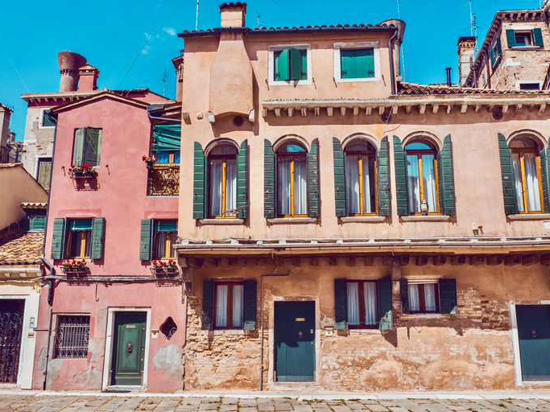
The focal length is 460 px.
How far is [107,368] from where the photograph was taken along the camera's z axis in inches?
495

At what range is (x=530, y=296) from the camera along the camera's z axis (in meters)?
11.9

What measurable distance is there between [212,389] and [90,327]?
3829 mm

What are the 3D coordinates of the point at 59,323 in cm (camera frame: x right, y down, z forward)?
(-607, 330, 1309)

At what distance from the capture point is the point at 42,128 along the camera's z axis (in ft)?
75.2

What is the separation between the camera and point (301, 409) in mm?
9833

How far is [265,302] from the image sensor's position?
12221 millimetres

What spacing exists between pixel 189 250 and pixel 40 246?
6050 millimetres

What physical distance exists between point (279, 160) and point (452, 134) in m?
4.70

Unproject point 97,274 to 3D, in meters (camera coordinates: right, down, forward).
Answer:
(-5.00, 1.94, 13.11)

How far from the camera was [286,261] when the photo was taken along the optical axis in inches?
477

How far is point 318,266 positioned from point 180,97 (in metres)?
10.4

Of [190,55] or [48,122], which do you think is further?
[48,122]

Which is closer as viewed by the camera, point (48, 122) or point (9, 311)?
point (9, 311)

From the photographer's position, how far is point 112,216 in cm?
1342

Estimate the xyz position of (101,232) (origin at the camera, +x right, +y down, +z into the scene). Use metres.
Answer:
(-4.95, 0.75, 13.22)

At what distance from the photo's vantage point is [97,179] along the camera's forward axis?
13.7 metres

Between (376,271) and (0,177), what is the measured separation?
12819 millimetres

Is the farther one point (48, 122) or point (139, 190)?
point (48, 122)

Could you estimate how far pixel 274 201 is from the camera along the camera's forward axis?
39.7 feet

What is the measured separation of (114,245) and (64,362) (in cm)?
340
